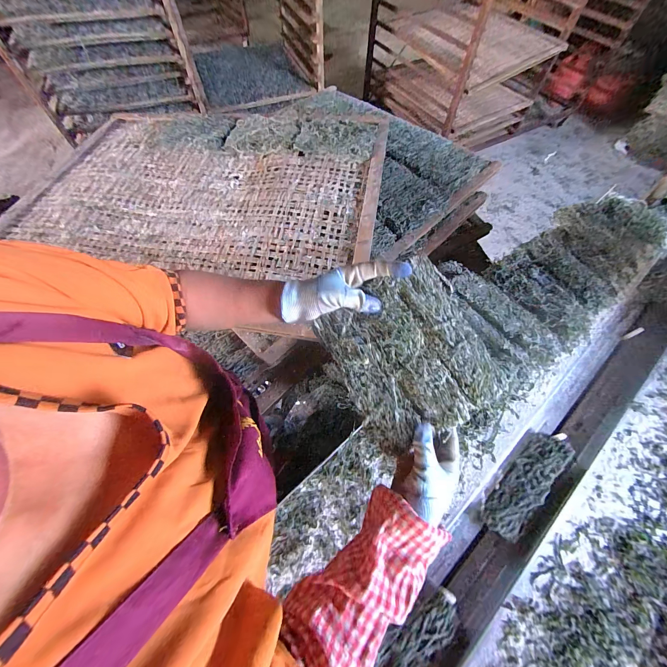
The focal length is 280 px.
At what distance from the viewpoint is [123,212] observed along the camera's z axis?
759 mm

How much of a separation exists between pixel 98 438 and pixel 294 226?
1.957 feet

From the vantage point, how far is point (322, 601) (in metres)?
0.303

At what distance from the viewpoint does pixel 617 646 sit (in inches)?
16.35

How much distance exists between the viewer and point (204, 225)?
726mm

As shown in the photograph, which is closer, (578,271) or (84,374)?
(84,374)

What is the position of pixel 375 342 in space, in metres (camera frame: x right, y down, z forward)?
(0.055, 0.012, 0.376)

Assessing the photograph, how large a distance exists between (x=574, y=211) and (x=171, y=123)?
1267 mm

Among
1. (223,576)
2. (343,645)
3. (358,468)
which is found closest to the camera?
(223,576)

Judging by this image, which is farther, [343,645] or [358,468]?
[358,468]

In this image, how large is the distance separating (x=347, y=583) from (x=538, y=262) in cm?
77.0

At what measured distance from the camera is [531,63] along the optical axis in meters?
1.893

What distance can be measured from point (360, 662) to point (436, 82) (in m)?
2.950

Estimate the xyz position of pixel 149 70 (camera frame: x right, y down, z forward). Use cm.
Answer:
(-117.7, -168.6, 182.5)

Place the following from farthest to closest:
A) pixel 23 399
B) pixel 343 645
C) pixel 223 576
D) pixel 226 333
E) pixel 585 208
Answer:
pixel 585 208
pixel 226 333
pixel 343 645
pixel 223 576
pixel 23 399

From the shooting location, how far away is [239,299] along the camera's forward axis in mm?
390

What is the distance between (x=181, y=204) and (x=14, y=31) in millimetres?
1972

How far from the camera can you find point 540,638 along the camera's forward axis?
41.9 cm

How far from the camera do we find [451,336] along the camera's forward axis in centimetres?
37.1

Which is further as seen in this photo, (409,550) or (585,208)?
(585,208)

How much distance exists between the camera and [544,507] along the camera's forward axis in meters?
0.503

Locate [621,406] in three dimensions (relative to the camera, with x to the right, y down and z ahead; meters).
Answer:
(0.598, 0.151, 0.592)

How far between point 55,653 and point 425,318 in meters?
0.384
